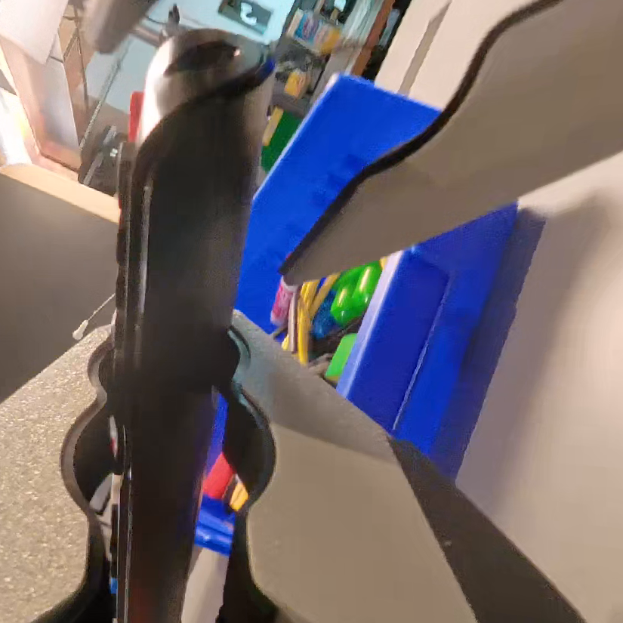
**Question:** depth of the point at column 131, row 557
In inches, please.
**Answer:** 5.0 inches.

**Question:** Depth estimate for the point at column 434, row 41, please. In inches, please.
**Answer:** 25.0 inches.

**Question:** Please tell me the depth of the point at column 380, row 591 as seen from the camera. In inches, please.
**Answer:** 2.8 inches.

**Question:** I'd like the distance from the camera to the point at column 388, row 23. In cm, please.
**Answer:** 224.3 centimetres.

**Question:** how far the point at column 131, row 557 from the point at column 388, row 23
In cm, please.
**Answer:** 234.0 centimetres.

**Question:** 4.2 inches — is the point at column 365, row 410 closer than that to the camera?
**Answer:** No.

